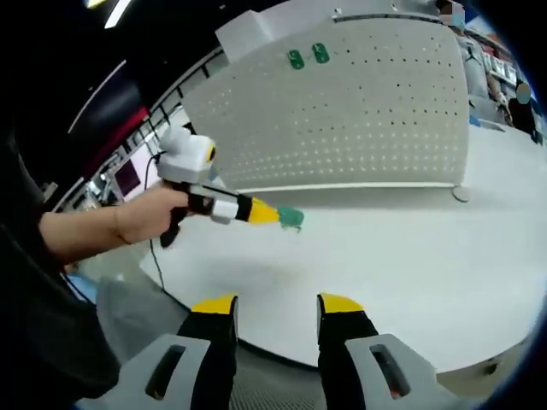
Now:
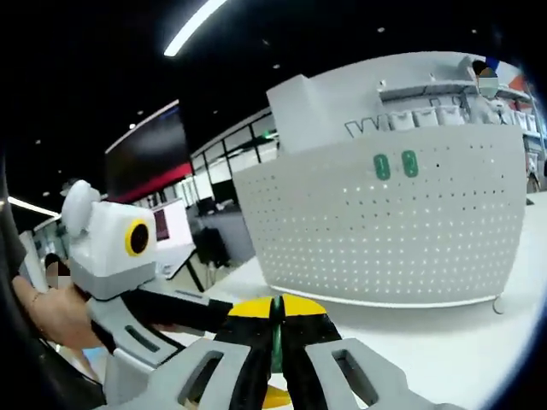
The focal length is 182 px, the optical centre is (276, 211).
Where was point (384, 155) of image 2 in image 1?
[297, 50]
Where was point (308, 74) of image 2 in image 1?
[257, 9]
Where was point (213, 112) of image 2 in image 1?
[163, 62]
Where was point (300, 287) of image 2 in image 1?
[255, 183]
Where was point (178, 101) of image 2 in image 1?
[125, 61]
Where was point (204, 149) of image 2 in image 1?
[161, 101]
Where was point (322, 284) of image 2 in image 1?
[272, 174]
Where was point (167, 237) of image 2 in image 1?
[139, 182]
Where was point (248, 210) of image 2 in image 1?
[198, 126]
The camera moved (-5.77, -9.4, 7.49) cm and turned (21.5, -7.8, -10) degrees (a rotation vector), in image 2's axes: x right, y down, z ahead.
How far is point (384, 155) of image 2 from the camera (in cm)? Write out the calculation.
Match in image 1: (297, 50)
Lens distortion: too large to triangulate
Depth by eye ≈ 25.5 cm
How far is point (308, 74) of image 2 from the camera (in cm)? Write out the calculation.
Match in image 1: (257, 9)
Lens distortion: too large to triangulate
Depth by eye ≈ 231.2 cm
